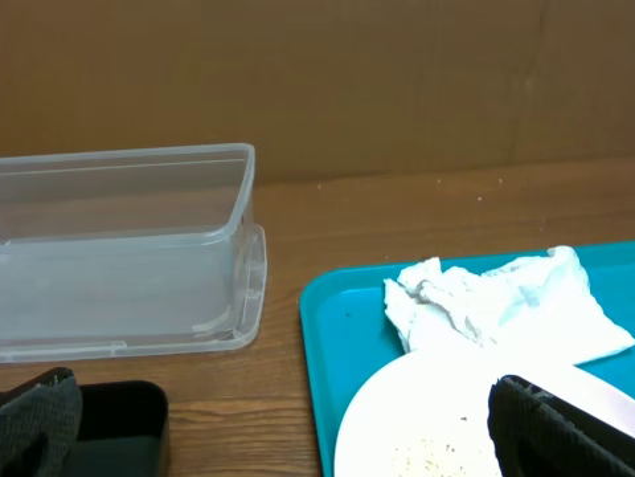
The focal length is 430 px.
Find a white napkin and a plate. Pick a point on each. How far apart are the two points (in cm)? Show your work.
White napkin: at (521, 309), depth ≈ 31.9 cm
Plate: at (420, 406), depth ≈ 26.2 cm
Difference in the image plane ≈ 10.6 cm
Depth difference = 31.9 - 26.2 = 5.7 cm
Straight-line distance = √(difference in the image plane² + depth difference²) = √(10.6² + 5.7²) = 12.0 cm
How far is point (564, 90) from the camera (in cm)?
56.1
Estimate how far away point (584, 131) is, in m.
0.590
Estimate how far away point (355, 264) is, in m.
0.427
